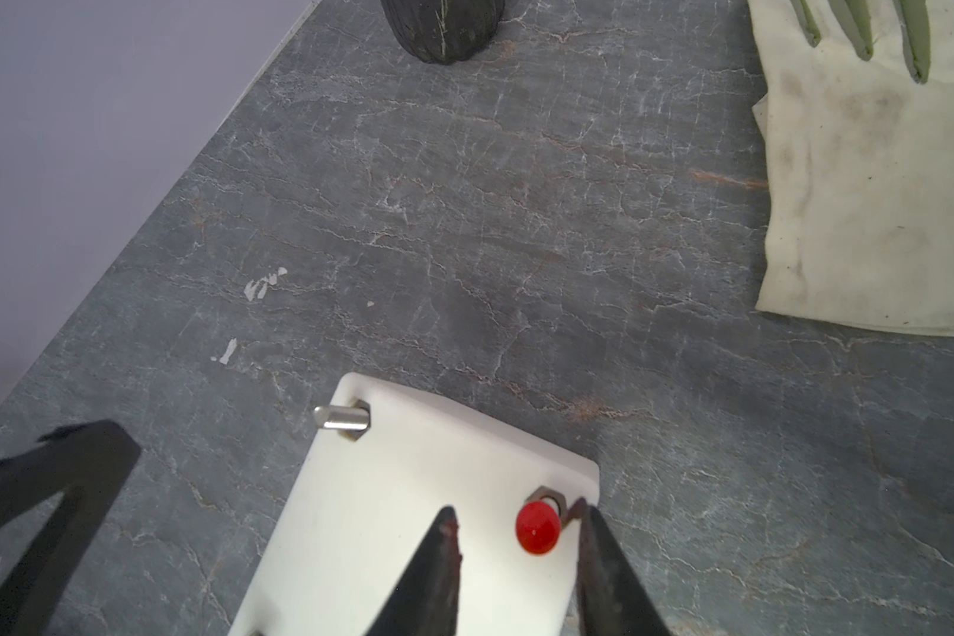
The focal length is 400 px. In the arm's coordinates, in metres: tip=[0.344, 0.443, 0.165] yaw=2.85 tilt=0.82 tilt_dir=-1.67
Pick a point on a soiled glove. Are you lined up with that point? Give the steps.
Soiled glove: at (884, 245)
Where the gripper would land if it went straight down: (531, 519)
Error right in the image: about 0.185 m
Error up in the image: about 0.125 m
Image right, in the arm's axes = (cos(yaw), sin(yaw)) = (cos(2.85), sin(2.85)) = (-0.958, 0.287)
Image up, in the arm's axes = (-sin(yaw), cos(yaw)) = (-0.287, -0.958)
Move = error right * image right + error up * image up = 0.185 * (-0.958, 0.287) + 0.125 * (-0.287, -0.958) = (-0.213, -0.067) m
New position = tip + move = (0.344, 0.443) + (-0.213, -0.067) = (0.131, 0.376) m
Distance to move = sqrt((-0.213)^2 + (-0.067)^2) = 0.223 m
Lined up (within 0.02 m)? 0.223 >= 0.02, so no
